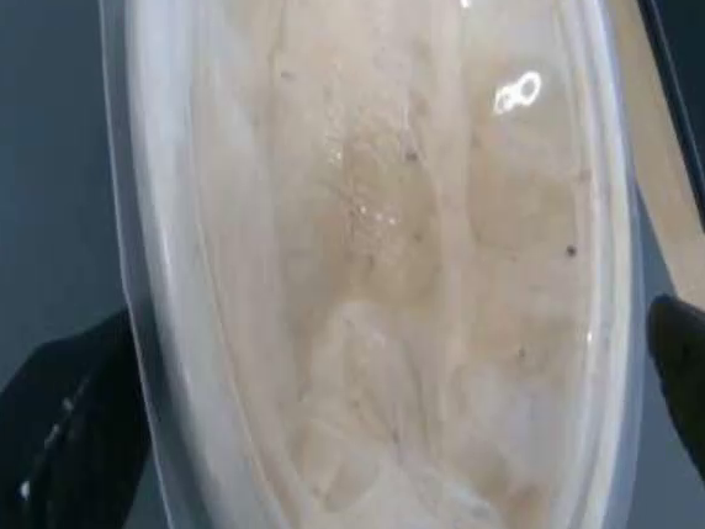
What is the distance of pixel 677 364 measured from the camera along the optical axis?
114mm

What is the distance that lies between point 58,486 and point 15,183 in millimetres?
74

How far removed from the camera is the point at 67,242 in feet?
0.47

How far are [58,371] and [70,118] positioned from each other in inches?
2.69

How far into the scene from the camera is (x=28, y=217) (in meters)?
0.14

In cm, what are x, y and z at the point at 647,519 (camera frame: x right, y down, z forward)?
(15.1, 9.8, 29.4)

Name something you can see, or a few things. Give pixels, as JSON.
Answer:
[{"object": "shallow tan bowl", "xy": [371, 276]}]

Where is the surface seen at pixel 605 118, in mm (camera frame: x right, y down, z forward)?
(72, -31, 170)

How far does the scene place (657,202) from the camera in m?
0.37

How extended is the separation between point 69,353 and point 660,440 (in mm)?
311

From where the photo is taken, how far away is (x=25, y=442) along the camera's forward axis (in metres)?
0.08

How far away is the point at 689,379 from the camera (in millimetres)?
111

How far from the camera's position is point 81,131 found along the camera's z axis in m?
0.15

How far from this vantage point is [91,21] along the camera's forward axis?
155 millimetres
